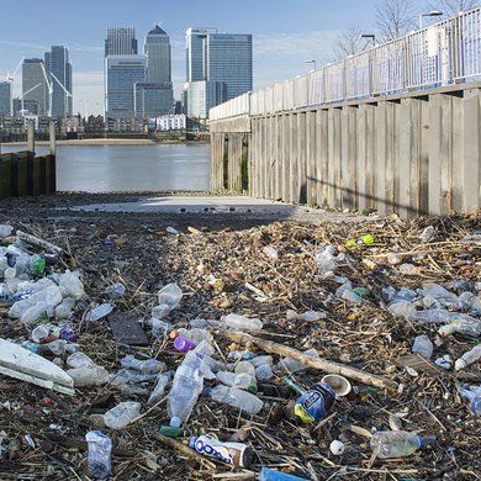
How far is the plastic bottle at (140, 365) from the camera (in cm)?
465.2
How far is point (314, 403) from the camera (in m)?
3.88
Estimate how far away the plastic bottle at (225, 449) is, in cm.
343.8
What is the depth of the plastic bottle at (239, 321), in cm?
539.8
